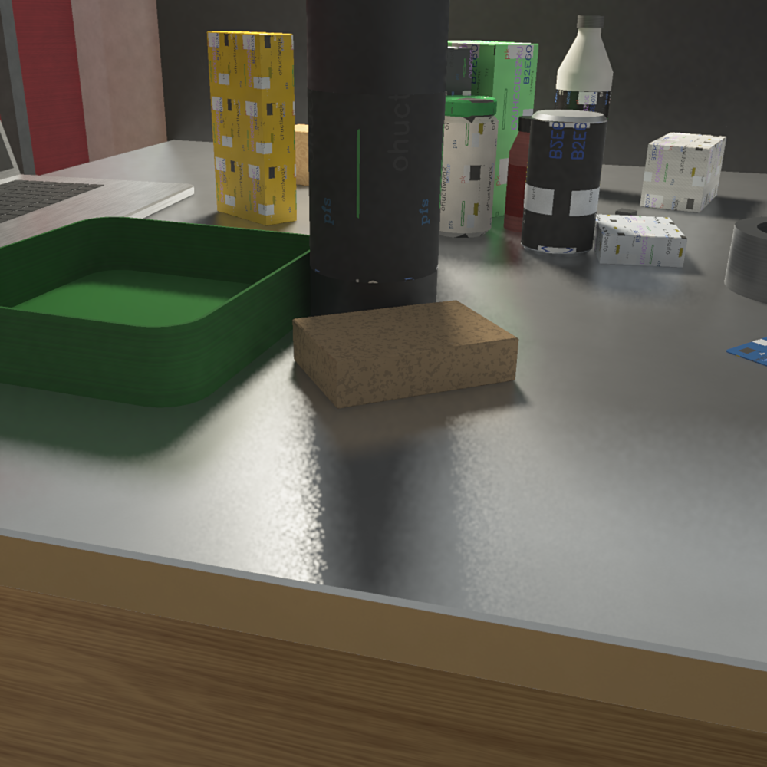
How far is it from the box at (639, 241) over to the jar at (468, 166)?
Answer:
approx. 17.4 centimetres
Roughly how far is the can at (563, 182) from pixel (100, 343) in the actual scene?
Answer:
approx. 44.8 centimetres
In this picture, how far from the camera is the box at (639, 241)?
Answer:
approx. 74.3 centimetres
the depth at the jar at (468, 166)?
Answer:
approx. 80.3 centimetres
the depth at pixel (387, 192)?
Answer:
approx. 52.8 centimetres
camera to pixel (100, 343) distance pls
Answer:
approx. 45.9 centimetres
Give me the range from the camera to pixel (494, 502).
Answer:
approx. 38.0 centimetres
